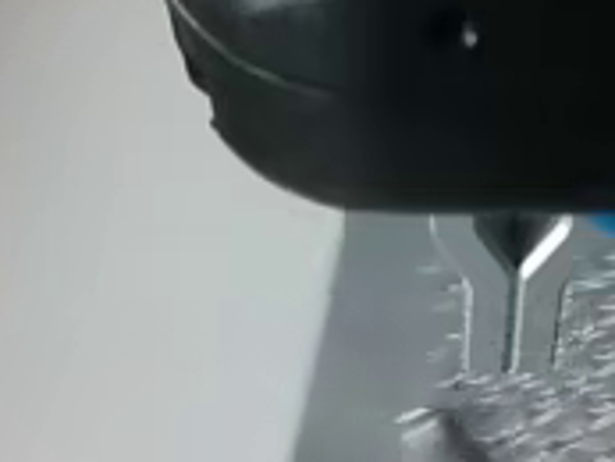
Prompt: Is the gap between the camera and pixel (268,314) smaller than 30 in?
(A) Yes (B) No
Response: (A)

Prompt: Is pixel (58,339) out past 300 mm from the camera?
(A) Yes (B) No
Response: (A)

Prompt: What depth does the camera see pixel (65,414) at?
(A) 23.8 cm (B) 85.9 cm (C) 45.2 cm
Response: (C)

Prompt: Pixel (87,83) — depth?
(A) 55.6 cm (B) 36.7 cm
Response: (A)

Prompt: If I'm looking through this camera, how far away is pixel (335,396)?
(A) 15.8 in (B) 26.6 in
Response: (A)

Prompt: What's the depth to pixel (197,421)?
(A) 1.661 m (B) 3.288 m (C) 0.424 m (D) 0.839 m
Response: (C)

